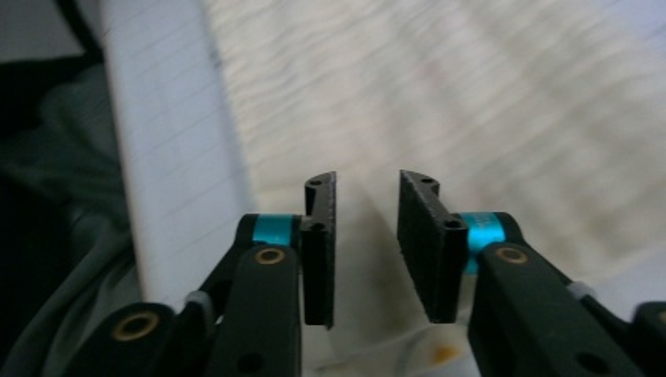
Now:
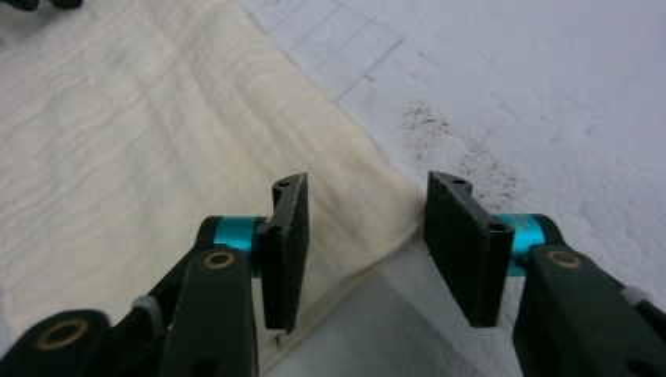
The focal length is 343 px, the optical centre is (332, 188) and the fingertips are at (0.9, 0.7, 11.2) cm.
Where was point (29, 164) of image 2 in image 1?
[259, 53]
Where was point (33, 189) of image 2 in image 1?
[268, 77]
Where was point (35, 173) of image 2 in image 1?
[267, 63]
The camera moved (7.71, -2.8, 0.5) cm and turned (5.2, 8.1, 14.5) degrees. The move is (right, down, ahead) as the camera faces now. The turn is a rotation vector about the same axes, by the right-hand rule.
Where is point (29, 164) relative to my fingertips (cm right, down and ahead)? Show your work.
Same point in image 1: (259, 53)
Lens distortion: small
With the camera's turn undone = (259, 53) rotated by (-5.2, -8.1, -14.5) degrees = (181, 111)
Disparity in x = 181 - 29 = 152 px
Pixels from centre = 181 - 332 = -151 px
Depth = (focal length × move right - pixels from centre × move ahead) / disparity = (343 × 7.71 - (-151) × 0.5) / 152 = (2644.53 - (-75.5)) / 152 = 2720.03 / 152 = 17.9 cm
Right of the camera ≈ -16.0 cm
Down from the camera ≈ -1.3 cm
Offset = (right, down, depth) - fingertips = (-16.0, -1.3, 17.9) - (0.9, 0.7, 11.2) = (-16.9, -2.0, 6.7) cm
If I closed now, would that point be between the fingertips? no
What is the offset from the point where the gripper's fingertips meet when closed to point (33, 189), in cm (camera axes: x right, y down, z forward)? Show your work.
Same point in image 1: (268, 77)
Lens distortion: small
With the camera's turn undone = (268, 77) rotated by (-5.2, -8.1, -14.5) degrees = (196, 132)
Disparity in x = 196 - 33 = 163 px
Pixels from centre = 196 - 332 = -136 px
Depth = (focal length × move right - pixels from centre × move ahead) / disparity = (343 × 7.71 - (-136) × 0.5) / 163 = (2644.53 - (-68)) / 163 = 2712.53 / 163 = 16.6 cm
Right of the camera = (x - centre x) × depth / focal length = (33 - 332) × 16.6 / 343 = -14.5 cm
Down from the camera = (y - centre y) × depth / focal length = (189 - 188) × 16.6 / 343 = 0.0 cm
Offset = (right, down, depth) - fingertips = (-14.5, 0.0, 16.6) - (0.9, 0.7, 11.2) = (-15.4, -0.7, 5.4) cm
If I closed now, would that point be between the fingertips? no
